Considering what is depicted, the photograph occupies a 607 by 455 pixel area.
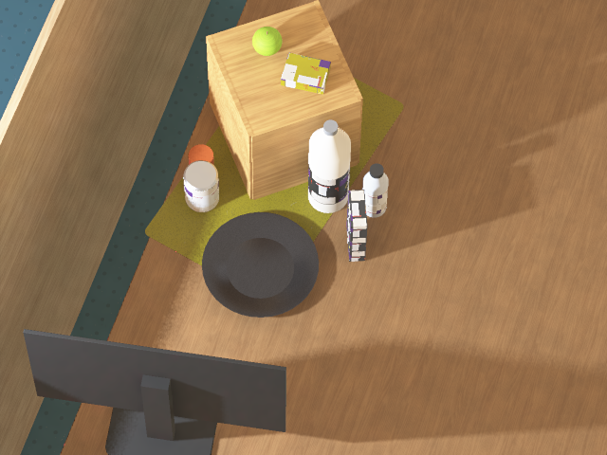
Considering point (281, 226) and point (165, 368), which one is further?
point (281, 226)

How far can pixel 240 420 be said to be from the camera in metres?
5.211

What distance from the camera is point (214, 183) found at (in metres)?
5.458

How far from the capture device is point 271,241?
551.2cm

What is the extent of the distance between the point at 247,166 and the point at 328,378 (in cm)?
48.8

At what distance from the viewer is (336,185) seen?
5.437 metres

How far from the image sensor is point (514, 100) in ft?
18.632

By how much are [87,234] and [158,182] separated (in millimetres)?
396

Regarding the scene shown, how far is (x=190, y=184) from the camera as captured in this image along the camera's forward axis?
17.891ft

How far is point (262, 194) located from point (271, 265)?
0.170 metres

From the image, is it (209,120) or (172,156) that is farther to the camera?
(172,156)

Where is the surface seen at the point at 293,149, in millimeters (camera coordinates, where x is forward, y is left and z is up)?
(5423, 21, 166)

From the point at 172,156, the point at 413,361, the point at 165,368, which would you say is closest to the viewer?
the point at 165,368

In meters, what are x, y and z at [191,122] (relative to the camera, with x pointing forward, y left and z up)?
(6.634, 0.292, 0.272)

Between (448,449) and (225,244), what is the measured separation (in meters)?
0.663

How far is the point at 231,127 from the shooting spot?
17.988 feet

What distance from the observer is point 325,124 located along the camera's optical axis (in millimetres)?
5291
